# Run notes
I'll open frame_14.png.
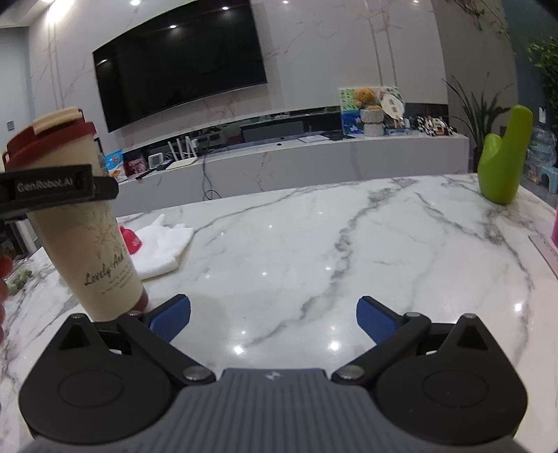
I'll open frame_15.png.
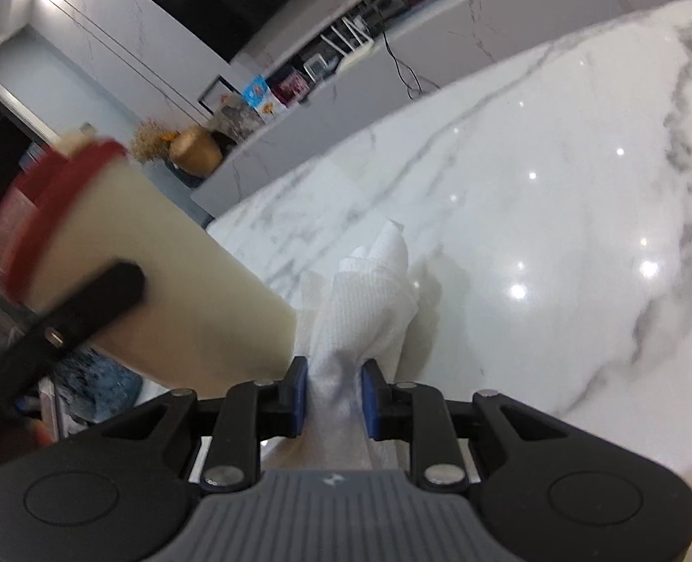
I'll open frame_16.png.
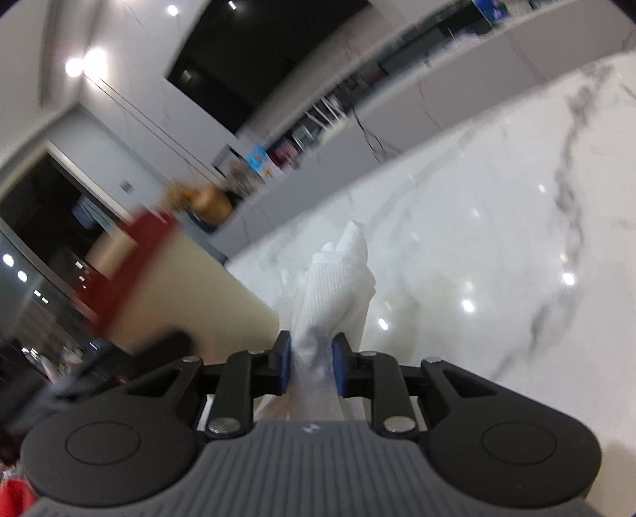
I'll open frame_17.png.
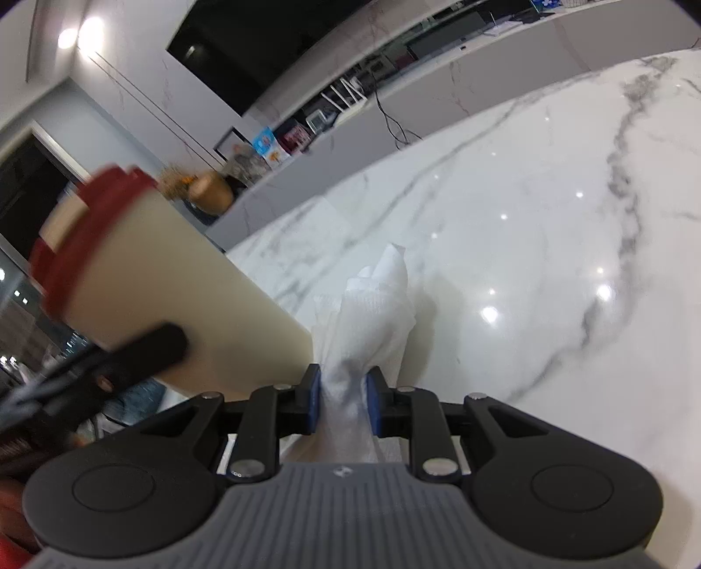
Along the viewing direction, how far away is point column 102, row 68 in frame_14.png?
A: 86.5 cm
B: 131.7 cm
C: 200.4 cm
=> B
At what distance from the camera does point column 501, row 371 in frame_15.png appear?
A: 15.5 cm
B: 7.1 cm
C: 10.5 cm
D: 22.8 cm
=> A
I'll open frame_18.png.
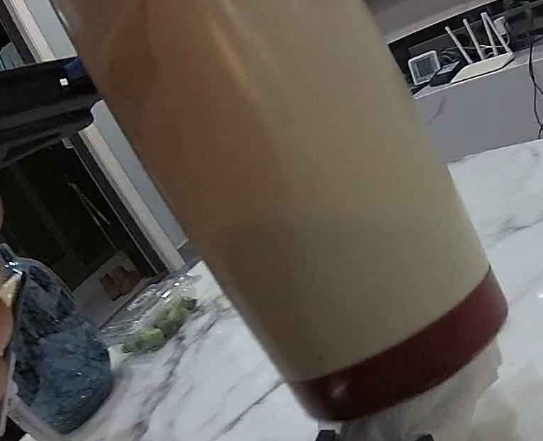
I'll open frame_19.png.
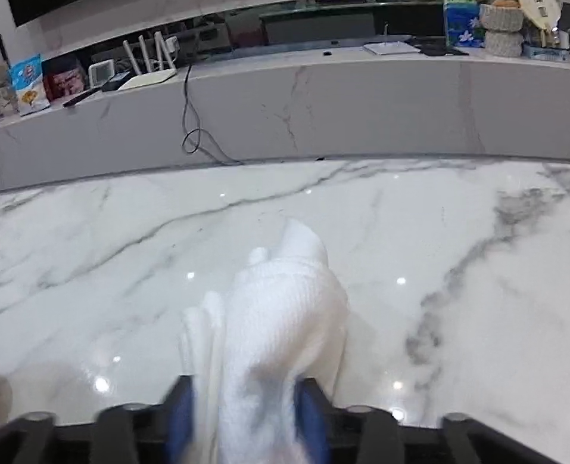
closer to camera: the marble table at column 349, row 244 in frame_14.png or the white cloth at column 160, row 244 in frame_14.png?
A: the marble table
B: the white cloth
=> A
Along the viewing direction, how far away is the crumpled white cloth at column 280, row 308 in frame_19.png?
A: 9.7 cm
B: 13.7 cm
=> B
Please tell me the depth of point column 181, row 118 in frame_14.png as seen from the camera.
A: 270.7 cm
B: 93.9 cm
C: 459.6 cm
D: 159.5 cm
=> D
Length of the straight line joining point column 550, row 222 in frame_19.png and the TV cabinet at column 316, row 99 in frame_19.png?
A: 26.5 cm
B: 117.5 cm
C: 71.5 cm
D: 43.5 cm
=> B
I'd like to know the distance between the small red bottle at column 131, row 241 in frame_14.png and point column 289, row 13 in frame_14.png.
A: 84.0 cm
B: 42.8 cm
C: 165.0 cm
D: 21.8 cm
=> C
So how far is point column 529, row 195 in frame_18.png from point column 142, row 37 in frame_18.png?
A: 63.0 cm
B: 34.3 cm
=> B
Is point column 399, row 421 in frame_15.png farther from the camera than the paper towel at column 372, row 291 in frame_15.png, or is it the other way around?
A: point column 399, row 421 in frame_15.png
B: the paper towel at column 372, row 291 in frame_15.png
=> B
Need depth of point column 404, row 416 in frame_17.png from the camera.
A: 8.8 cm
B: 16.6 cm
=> A
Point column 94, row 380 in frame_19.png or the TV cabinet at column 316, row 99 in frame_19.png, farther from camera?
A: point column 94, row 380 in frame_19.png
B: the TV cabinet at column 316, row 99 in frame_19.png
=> B
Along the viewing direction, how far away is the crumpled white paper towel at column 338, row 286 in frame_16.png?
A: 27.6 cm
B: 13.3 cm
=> B
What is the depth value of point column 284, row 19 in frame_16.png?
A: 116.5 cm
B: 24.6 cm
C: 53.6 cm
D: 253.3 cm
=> A
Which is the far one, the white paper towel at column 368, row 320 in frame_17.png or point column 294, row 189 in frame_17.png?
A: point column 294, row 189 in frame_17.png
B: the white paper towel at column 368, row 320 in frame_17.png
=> A
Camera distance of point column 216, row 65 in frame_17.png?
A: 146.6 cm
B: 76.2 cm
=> A
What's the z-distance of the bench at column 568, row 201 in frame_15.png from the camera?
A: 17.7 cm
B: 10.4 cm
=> A
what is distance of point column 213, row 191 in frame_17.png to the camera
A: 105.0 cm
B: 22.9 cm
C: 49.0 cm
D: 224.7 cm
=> D
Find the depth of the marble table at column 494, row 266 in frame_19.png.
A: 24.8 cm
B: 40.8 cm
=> A
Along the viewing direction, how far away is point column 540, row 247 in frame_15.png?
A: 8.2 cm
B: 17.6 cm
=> B
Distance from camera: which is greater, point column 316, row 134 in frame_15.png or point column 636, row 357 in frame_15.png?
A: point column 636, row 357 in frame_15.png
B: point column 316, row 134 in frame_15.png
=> B
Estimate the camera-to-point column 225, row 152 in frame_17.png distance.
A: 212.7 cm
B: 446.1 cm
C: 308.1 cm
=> A
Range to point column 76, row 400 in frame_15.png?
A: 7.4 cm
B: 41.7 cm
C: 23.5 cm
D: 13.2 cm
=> B
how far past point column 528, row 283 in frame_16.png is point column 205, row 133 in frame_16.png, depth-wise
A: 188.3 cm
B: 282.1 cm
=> A
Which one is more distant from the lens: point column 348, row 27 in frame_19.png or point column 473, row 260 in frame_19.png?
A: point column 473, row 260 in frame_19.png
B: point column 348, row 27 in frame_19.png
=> B
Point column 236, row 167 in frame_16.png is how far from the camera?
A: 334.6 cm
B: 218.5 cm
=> B
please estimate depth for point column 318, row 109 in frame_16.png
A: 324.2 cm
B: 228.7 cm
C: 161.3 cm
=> C
